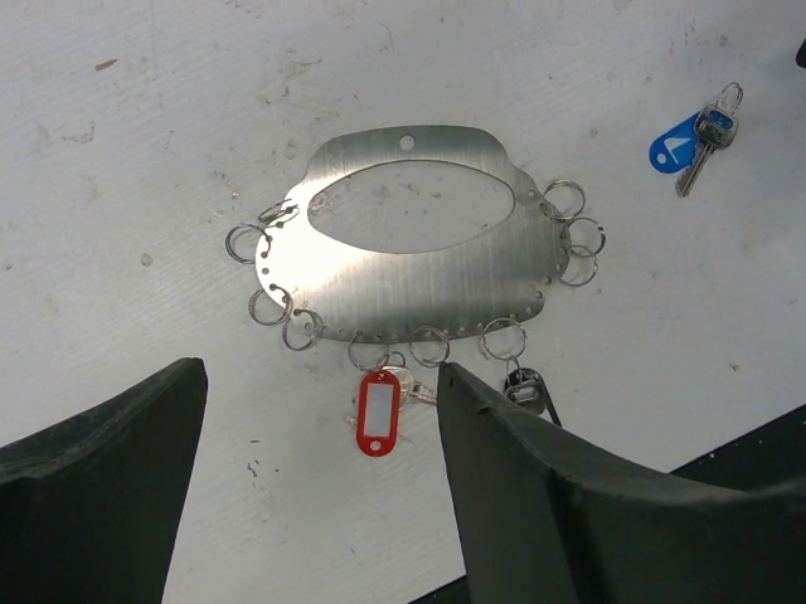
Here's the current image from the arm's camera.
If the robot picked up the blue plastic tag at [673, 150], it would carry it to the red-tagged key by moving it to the left in the frame.
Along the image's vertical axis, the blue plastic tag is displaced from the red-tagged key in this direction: up.
